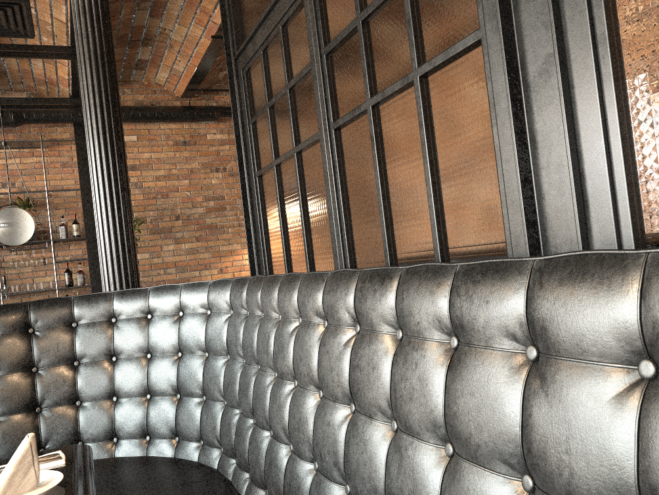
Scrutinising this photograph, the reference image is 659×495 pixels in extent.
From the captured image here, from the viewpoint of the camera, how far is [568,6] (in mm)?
1213

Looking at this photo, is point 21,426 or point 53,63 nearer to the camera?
point 21,426

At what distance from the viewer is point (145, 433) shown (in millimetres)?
2509

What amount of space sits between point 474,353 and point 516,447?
0.50ft

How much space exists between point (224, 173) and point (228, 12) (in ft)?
13.8

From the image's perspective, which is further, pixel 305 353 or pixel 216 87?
pixel 216 87

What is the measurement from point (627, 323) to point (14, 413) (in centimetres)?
257

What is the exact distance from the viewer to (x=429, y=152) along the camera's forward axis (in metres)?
1.76

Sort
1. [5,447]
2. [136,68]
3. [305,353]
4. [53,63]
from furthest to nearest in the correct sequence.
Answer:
[136,68]
[53,63]
[5,447]
[305,353]

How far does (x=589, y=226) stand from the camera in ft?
4.01

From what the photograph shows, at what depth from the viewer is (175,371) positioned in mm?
2482

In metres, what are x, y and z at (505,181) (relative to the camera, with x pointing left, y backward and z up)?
(-0.44, -1.44, 0.16)

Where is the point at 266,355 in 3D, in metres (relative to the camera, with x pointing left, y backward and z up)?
(0.20, -1.83, -0.34)

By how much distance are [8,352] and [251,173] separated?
1.55 metres

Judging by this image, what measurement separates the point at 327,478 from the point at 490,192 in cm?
82

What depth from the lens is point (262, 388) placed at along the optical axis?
1.82 meters

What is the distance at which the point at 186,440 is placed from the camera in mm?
2389

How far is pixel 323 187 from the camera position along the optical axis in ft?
8.27

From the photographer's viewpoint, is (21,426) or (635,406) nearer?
(635,406)

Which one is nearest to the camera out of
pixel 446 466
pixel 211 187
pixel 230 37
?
pixel 446 466

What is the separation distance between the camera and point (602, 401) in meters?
0.67

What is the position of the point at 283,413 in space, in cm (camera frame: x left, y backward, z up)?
(13, -163, -46)

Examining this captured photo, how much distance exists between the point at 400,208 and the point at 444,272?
3.17 feet
